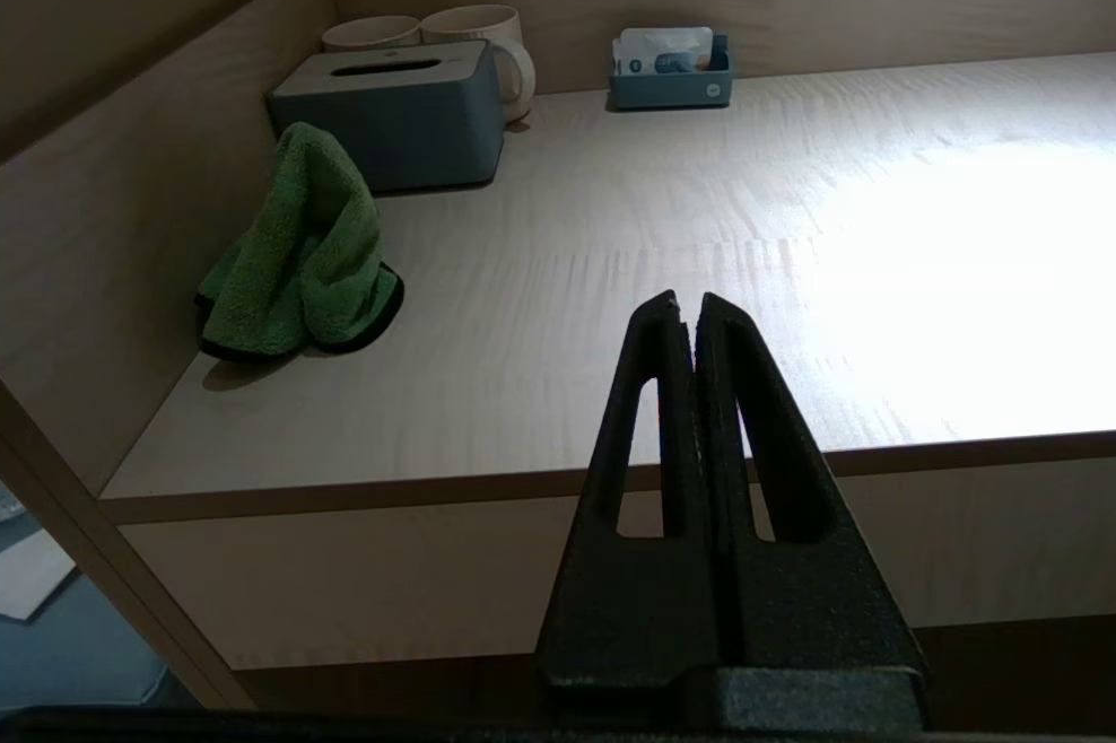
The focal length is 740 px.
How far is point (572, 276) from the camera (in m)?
0.488
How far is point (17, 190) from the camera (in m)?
0.325
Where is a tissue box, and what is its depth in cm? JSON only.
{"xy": [407, 106], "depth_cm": 55.3}
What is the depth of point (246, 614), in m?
0.425
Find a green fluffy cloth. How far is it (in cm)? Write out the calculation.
Pixel: (301, 287)
Edges: (265, 360), (363, 179)
Size in the image = √((363 - 265)² + (360 - 179)²) = 206 px
Real size ≈ 12.4 cm
Distance from the camera = focal length × real size / size in the image = 740 × 12.4 / 206 = 44.5 cm
